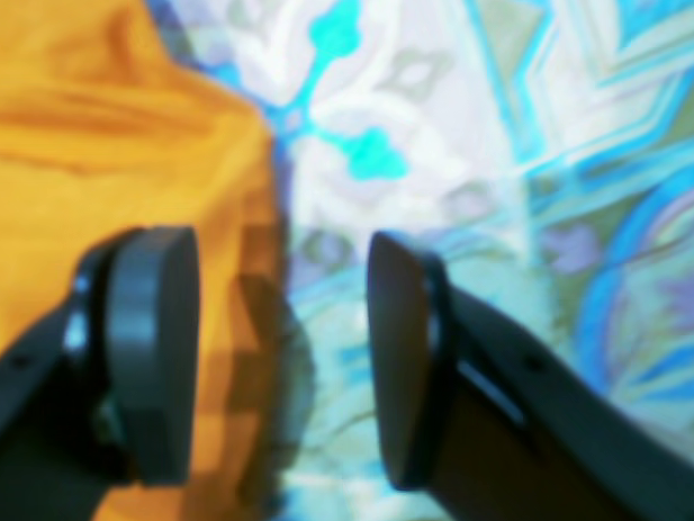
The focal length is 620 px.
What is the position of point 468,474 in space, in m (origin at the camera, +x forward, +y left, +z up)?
(0.088, -0.017, -0.031)

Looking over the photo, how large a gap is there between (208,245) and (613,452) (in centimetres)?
10.8

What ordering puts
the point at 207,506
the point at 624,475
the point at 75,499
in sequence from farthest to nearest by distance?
the point at 207,506, the point at 75,499, the point at 624,475

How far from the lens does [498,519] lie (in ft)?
0.267

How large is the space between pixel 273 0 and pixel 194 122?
0.036 meters

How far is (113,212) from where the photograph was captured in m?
0.154

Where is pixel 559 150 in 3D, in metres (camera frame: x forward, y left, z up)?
(0.157, -0.050, 0.026)

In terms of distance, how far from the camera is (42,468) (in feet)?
0.240

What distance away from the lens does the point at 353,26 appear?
157 millimetres

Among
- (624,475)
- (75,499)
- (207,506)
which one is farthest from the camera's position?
(207,506)

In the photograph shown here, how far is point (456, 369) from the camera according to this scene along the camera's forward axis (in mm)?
88

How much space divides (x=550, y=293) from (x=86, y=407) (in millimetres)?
112

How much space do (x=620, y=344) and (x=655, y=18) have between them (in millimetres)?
78

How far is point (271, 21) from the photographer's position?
0.158m

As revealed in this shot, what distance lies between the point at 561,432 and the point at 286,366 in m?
0.092

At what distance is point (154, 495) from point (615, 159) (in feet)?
0.459

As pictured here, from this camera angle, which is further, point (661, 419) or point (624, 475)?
point (661, 419)

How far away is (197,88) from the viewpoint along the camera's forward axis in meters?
0.155

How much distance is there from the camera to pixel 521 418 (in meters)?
0.075

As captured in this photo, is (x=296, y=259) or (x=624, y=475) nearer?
(x=624, y=475)

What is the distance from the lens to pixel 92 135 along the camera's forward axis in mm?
156

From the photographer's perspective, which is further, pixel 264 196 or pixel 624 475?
pixel 264 196

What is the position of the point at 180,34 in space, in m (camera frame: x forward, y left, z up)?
(0.157, 0.043, 0.057)
